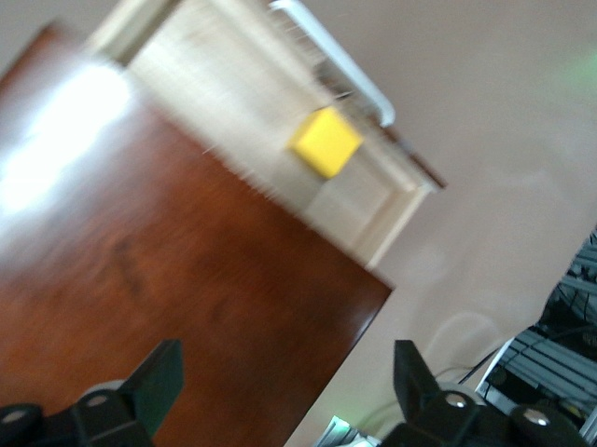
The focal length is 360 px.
Query: check: width of the yellow block located at (324, 140) < 10 cm? Write 1 for yes and 0 for no.
Result: 1
Query: Find the depth of the yellow block located at (324, 140). [cm]
Result: I'd estimate 36.7 cm.
